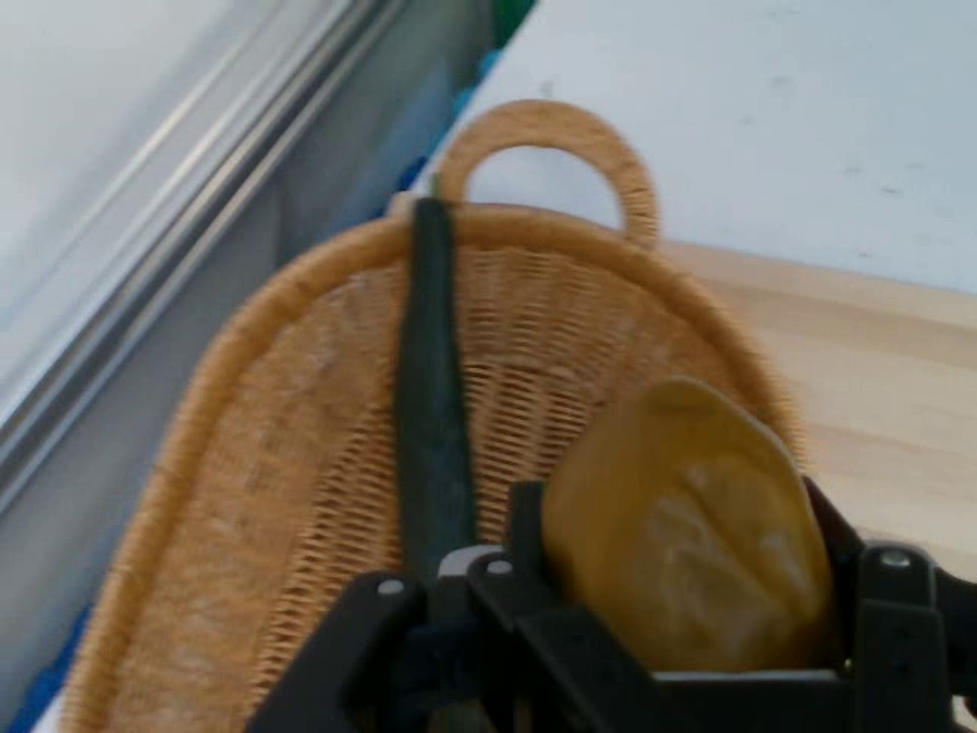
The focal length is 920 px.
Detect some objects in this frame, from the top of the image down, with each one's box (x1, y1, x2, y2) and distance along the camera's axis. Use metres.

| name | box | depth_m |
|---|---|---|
| wicker basket | [64, 101, 803, 733] | 0.433 |
| green cucumber | [394, 199, 478, 585] | 0.383 |

